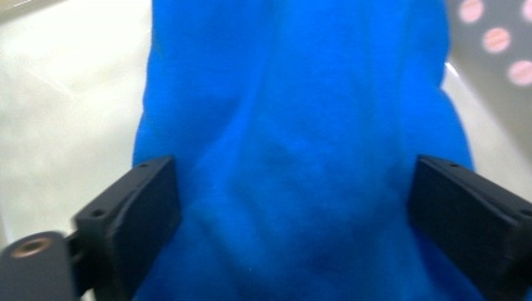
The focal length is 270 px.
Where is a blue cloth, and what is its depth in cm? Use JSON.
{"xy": [301, 126], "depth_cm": 7.8}
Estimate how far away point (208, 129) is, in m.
0.09
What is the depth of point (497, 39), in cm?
9.9
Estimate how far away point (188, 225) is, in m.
0.08
